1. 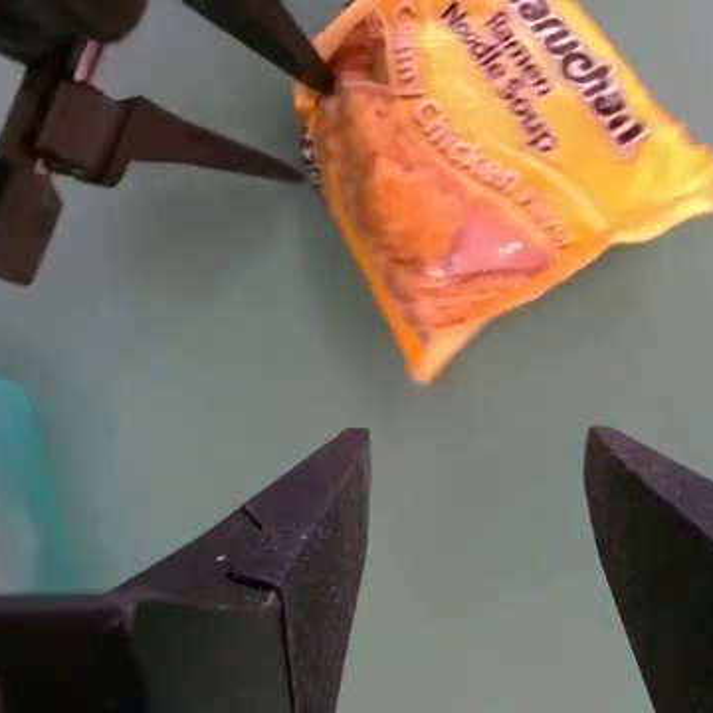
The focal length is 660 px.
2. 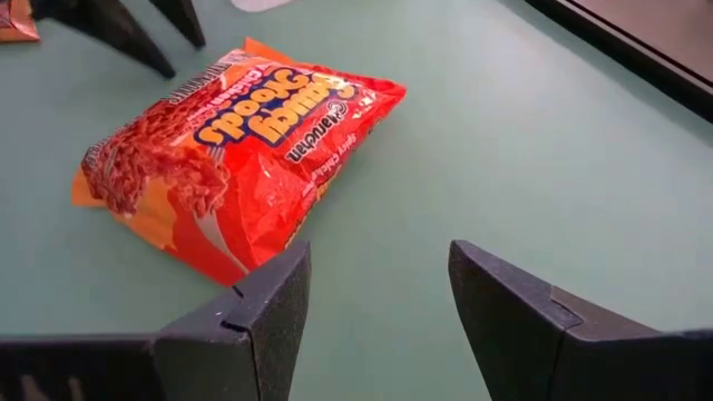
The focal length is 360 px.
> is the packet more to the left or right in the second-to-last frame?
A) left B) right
B
